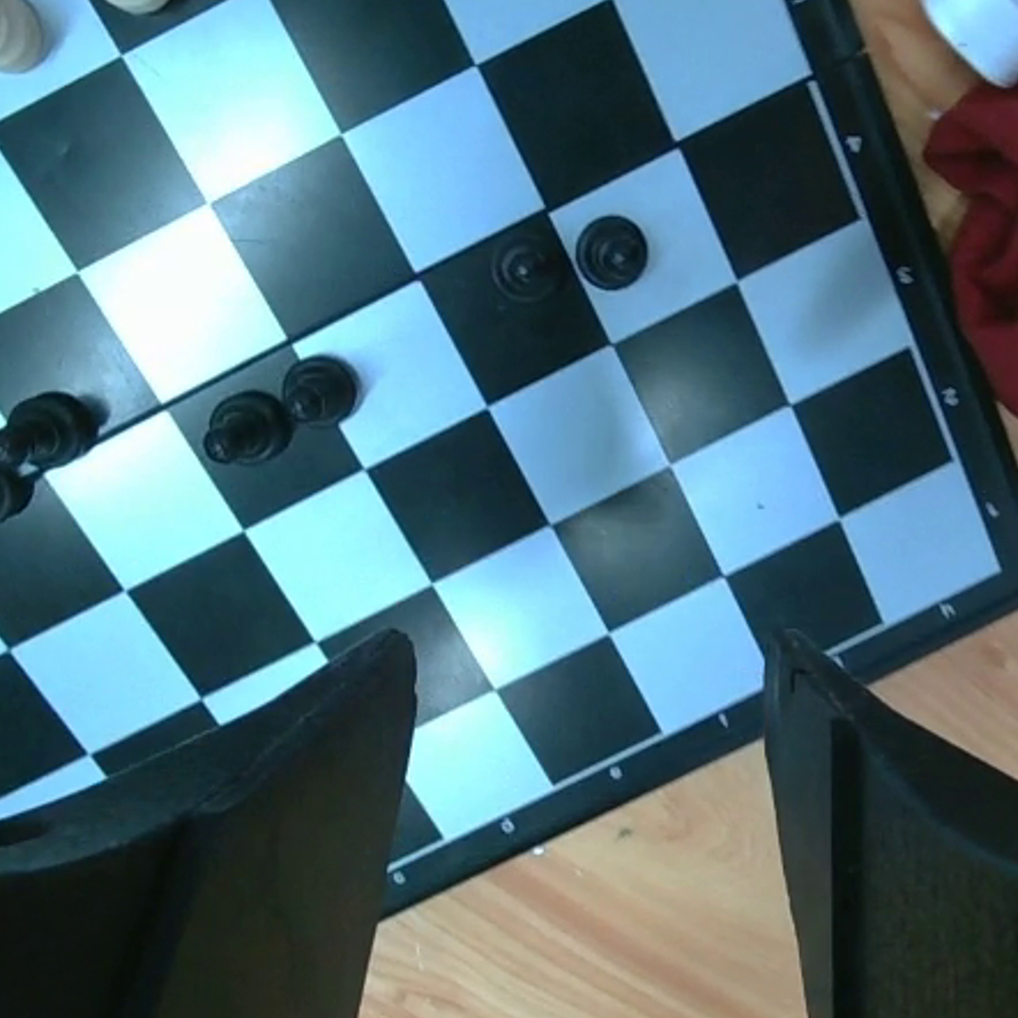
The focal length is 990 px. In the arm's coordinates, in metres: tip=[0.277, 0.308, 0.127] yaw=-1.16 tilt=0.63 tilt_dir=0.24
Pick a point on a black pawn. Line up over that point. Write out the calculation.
Black pawn: at (245, 441)
Going straight down, the gripper lands at: (558, 512)
Error right in the picture ≈ -0.068 m
Error up in the picture ≈ 0.019 m
Picture right, in the arm's axes = (cos(yaw), sin(yaw)) = (cos(-1.16), sin(-1.16)) = (0.399, -0.917)
Picture up, in the arm's axes = (-sin(yaw), cos(yaw)) = (0.917, 0.399)
Move = error right × picture right + error up × picture up = -0.068 × (0.399, -0.917) + 0.019 × (0.917, 0.399) = (-0.010, 0.070) m
New position = tip + move = (0.277, 0.308) + (-0.010, 0.070) = (0.267, 0.378) m
Length of the move = √((-0.010)² + 0.070²) = 0.071 m
Lined up to begin with (within 0.02 m)? 0.071 ≥ 0.02, so no
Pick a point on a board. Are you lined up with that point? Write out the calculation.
Board: at (680, 464)
Going straight down, the gripper lands at: (558, 512)
Error right in the picture ≈ 0.029 m
Error up in the picture ≈ 0.010 m
Picture right, in the arm's axes = (cos(yaw), sin(yaw)) = (cos(-1.16), sin(-1.16)) = (0.399, -0.917)
Picture up, in the arm's axes = (-sin(yaw), cos(yaw)) = (0.917, 0.399)
Move = error right × picture right + error up × picture up = 0.029 × (0.399, -0.917) + 0.010 × (0.917, 0.399) = (0.021, -0.023) m
New position = tip + move = (0.277, 0.308) + (0.021, -0.023) = (0.298, 0.285) m
Length of the move = √(0.021² + (-0.023)²) = 0.031 m
Lined up (within 0.02 m)? 0.031 ≥ 0.02, so no
